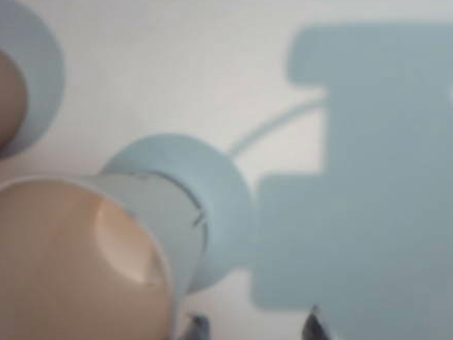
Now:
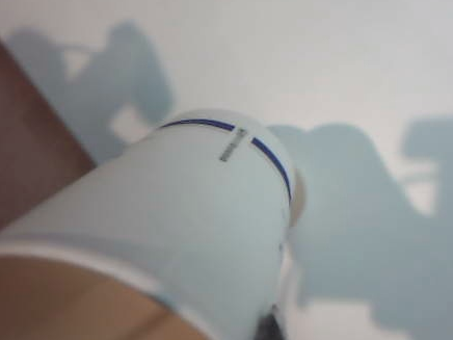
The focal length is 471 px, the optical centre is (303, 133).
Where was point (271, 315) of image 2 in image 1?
on the gripper
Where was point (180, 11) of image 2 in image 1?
out of view
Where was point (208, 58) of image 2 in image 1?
out of view
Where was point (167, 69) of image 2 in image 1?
out of view
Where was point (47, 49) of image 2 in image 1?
out of view
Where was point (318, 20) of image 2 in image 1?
out of view
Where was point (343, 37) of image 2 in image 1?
out of view
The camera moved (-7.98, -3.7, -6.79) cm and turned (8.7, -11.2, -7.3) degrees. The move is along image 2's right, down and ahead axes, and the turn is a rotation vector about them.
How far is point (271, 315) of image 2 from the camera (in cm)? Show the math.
Match in image 1: it moves with the camera, so can't triangulate
Depth by eye ~ 9.1 cm
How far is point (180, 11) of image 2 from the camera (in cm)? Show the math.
Match in image 1: out of view, so can't triangulate
Depth by eye ~ 35.3 cm
